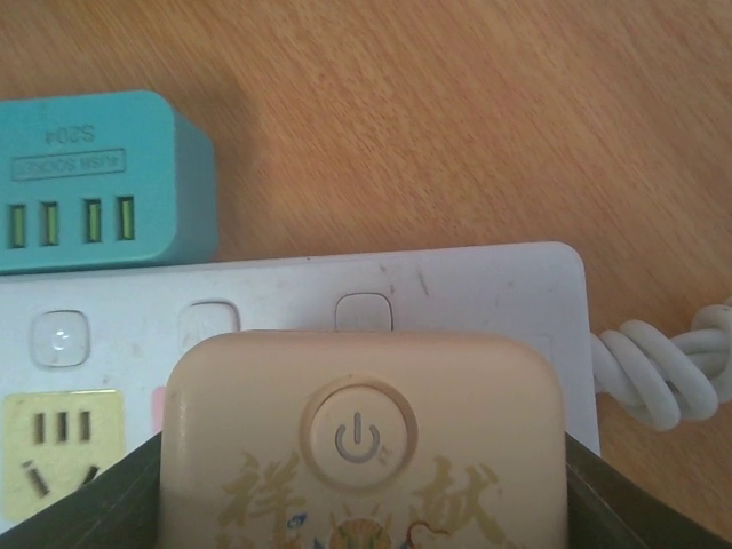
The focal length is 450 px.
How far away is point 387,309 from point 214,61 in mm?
110

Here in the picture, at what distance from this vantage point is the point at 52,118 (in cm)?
12.7

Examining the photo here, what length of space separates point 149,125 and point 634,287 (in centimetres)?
15.9

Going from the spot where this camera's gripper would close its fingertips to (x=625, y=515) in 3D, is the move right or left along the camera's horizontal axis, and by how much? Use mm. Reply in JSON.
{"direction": "right", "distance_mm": 32}

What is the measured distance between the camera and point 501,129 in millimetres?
153

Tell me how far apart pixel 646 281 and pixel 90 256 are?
172 millimetres

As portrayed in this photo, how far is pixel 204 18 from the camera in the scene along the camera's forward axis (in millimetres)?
159

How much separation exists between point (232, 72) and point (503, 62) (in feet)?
0.31

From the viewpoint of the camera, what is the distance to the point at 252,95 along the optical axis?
0.514 feet

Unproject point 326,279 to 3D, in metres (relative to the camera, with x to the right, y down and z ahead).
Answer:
(-0.010, 0.002, 0.122)

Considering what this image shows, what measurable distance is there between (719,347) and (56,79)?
231 millimetres

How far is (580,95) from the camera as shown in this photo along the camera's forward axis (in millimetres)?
153

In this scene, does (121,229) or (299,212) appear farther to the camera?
(299,212)

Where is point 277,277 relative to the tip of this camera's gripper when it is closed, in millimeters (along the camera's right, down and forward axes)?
(-24, -32, 27)

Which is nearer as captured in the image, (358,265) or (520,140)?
(358,265)

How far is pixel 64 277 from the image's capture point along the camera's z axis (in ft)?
0.41

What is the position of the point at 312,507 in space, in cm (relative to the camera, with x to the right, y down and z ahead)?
(-0.6, 3.0, 5.7)

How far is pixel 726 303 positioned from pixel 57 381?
20.5 cm

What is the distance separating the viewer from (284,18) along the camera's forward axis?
158mm

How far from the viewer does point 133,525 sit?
0.186ft

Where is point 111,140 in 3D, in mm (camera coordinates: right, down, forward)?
(-71, -37, 126)

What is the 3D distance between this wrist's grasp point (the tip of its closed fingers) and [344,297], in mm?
37

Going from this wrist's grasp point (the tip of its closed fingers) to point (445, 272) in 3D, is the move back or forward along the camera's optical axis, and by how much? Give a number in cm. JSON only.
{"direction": "forward", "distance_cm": 2.5}

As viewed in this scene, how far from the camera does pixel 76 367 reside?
123mm

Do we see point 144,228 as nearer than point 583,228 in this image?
Yes
